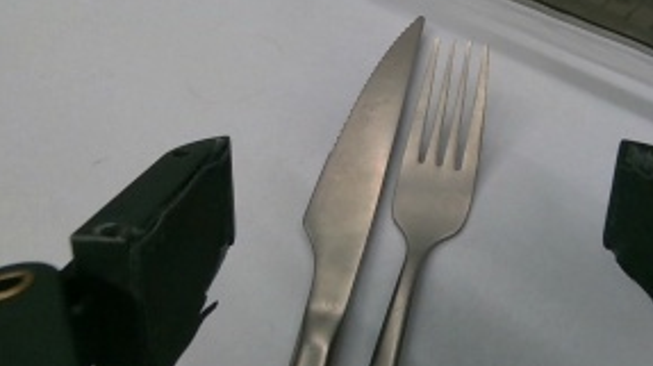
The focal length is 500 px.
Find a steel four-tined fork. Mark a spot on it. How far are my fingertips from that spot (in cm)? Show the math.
Where the fingertips would meet: at (409, 156), depth ≈ 11.2 cm
Steel four-tined fork: at (440, 167), depth ≈ 15.8 cm
Forward = object depth - fingertip depth = 15.8 - 11.2 = 4.6 cm
Right of the fingertips ≈ 1.3 cm
Down from the fingertips ≈ 0.6 cm
Total distance = √(forward² + right² + down²) = √(4.6² + 1.3² + 0.6²) = 4.8 cm
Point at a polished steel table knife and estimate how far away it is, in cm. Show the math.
Pixel: (342, 210)
Edges: (313, 196), (373, 215)
Span in the image = √((373 - 313)² + (215 - 196)²) = 63 px
Physical span ≈ 2.0 cm
Depth = focal length · physical span / span in the image = 500 · 2.0 / 63 = 15.9 cm
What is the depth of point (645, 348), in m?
0.12
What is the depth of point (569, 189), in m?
0.15
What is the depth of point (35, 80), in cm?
20.4
